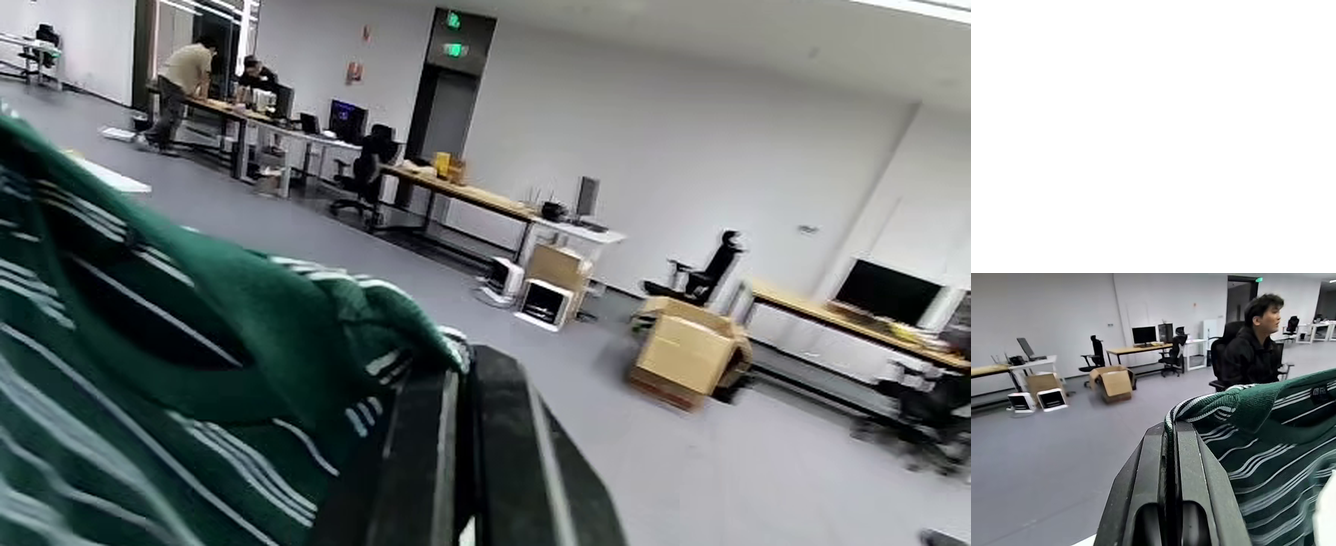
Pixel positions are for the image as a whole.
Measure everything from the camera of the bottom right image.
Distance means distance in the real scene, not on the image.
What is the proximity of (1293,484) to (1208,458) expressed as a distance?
6.31 inches

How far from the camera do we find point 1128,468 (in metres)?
0.06

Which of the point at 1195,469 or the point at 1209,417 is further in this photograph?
the point at 1209,417

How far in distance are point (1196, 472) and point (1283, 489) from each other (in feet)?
0.52

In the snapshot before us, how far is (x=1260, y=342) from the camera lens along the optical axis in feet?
3.64

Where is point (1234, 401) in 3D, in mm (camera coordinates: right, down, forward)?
(42, -10, 97)

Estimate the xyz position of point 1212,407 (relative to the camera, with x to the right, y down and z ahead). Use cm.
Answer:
(2.9, -0.6, 9.4)

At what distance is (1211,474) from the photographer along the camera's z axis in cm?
6.1

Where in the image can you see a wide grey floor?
(1056, 454)

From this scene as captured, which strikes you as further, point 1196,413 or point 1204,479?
point 1196,413

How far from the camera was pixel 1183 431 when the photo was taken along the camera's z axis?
0.08m

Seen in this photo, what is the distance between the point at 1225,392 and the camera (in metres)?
0.10

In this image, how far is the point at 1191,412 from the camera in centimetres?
9.2

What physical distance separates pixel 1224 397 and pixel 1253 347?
4.040 feet

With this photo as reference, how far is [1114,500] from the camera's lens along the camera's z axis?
0.186 ft

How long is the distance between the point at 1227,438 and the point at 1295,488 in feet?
0.40

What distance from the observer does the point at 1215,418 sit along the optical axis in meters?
0.10
